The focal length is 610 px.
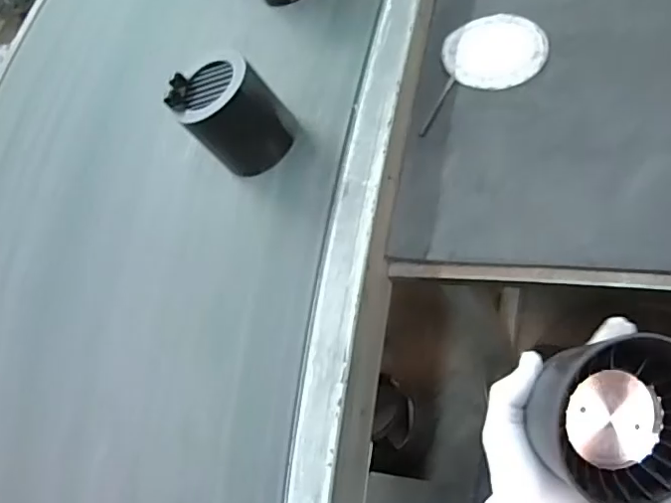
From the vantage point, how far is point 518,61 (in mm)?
628

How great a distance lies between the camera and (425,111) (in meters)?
0.643

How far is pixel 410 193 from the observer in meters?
0.607

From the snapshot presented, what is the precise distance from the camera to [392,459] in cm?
109.6

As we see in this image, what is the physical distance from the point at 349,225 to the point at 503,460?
27.6 cm

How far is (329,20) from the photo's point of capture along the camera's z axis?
0.705 meters

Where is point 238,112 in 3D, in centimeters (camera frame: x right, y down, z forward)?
(-9.4, -13.3, 56.8)

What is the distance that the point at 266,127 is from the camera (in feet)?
1.953

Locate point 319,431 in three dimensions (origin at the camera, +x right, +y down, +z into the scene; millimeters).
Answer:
(-15, 149, 499)

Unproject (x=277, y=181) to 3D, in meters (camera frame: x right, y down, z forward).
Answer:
(-0.062, -0.073, 0.636)

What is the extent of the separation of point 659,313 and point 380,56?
0.886m

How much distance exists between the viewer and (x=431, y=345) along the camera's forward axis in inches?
49.38

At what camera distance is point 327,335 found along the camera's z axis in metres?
0.529

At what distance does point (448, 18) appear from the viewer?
688 millimetres
